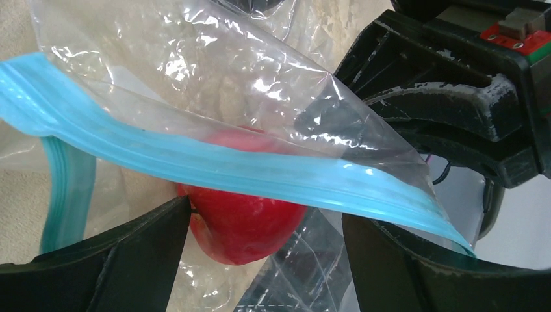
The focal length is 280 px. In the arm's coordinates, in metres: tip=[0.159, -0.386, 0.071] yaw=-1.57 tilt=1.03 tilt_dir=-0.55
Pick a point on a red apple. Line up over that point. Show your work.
Red apple: pixel (243, 225)
Spot straight below the gripper: (265, 203)
Offset right in the picture ≈ -0.017 m
Offset up in the picture ≈ -0.008 m
Picture right, in the arm's axes = (cos(yaw), sin(yaw)) = (cos(-1.57), sin(-1.57)) = (0.001, -1.000)
Picture up, in the arm's axes = (-sin(yaw), cos(yaw)) = (1.000, 0.001)
Move = offset right × picture right + offset up × picture up = -0.017 × (0.001, -1.000) + (-0.008) × (1.000, 0.001) = (-0.008, 0.017) m
Goal = tip + move = (0.159, -0.386) + (-0.008, 0.017) = (0.151, -0.369) m
Length of the move = √((-0.008)² + 0.017²) = 0.019 m
Lined up before the move (within 0.02 m)? 0.019 < 0.02, so yes
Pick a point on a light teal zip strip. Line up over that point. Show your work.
Light teal zip strip: pixel (71, 162)
Spot straight below the gripper: (265, 203)
Offset right in the picture ≈ -0.078 m
Offset up in the picture ≈ 0.021 m
Picture right, in the arm's axes = (cos(yaw), sin(yaw)) = (cos(-1.57), sin(-1.57)) = (0.001, -1.000)
Picture up, in the arm's axes = (-sin(yaw), cos(yaw)) = (1.000, 0.001)
Move = offset right × picture right + offset up × picture up = -0.078 × (0.001, -1.000) + 0.021 × (1.000, 0.001) = (0.021, 0.078) m
Goal = tip + move = (0.159, -0.386) + (0.021, 0.078) = (0.180, -0.308) m
Length of the move = √(0.021² + 0.078²) = 0.081 m
Lined up before the move (within 0.02 m)? 0.081 ≥ 0.02, so no
